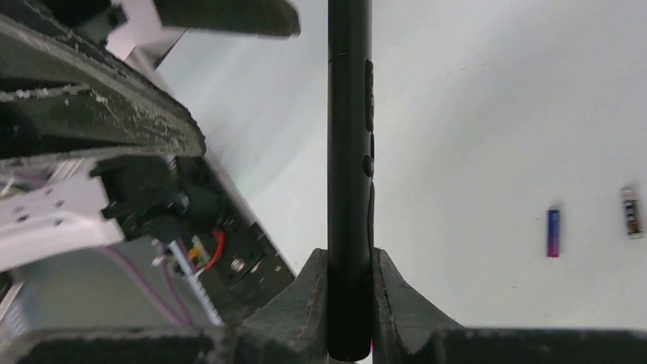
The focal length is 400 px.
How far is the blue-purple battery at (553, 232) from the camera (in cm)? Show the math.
Real size ≈ 4.4 cm
Edge pixels: (552, 257), (554, 208)
Apparent size = sqrt((554 - 552)^2 + (257 - 208)^2) = 49 px
Depth = focal length * real size / apparent size = 400 * 4.4 / 49 = 35.9 cm
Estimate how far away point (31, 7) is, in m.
0.10
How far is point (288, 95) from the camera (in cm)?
49.3
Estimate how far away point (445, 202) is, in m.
0.40
